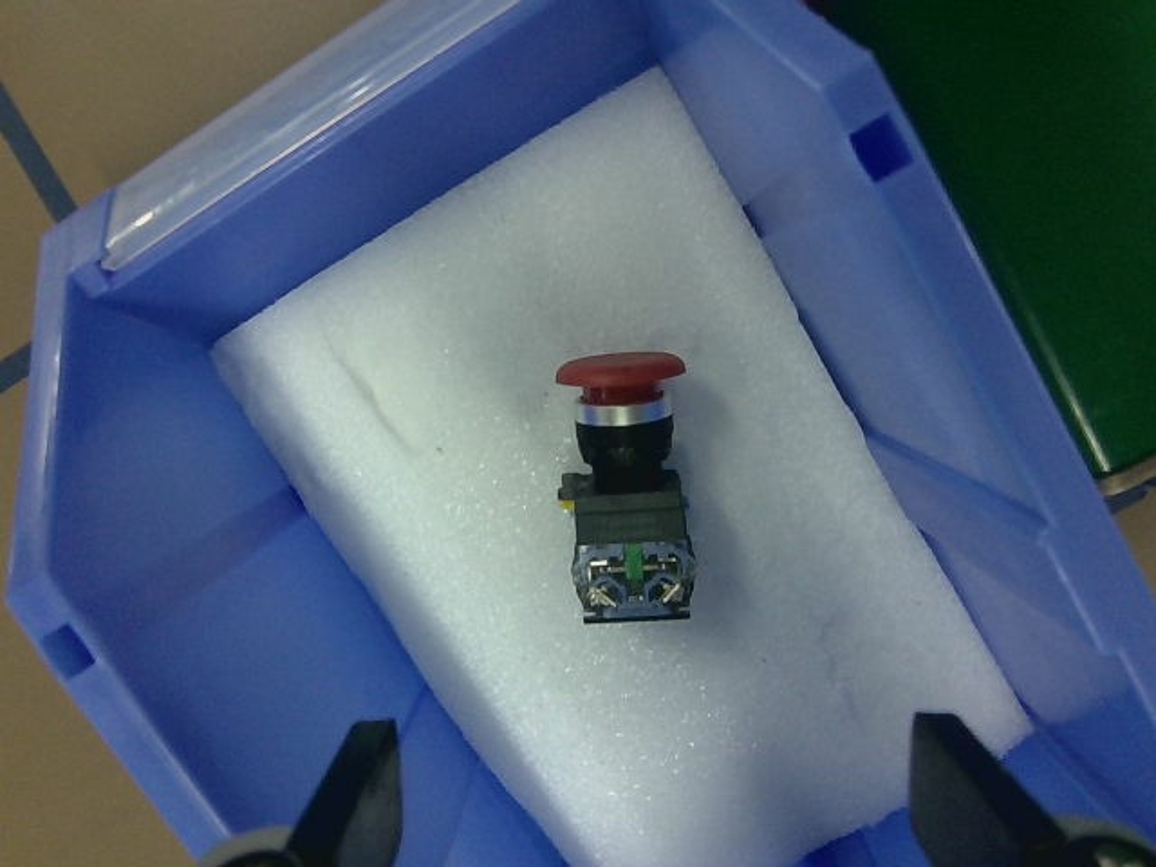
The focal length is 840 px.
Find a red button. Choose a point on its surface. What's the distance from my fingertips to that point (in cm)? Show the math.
Where the fingertips would meet: at (647, 736), depth: about 16.0 cm
Red button: at (616, 378), depth: about 23.6 cm
Ahead = object depth - fingertip depth = 23.6 - 16.0 = 7.6 cm
Right of the fingertips: about -0.3 cm
Down from the fingertips: about -7.4 cm
Total distance = sqrt(ahead^2 + right^2 + down^2) = sqrt(7.6^2 + (-0.3)^2 + (-7.4)^2) = 10.6 cm
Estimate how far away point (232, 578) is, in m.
0.230
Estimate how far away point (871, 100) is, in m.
0.149
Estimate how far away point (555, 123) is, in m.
0.258
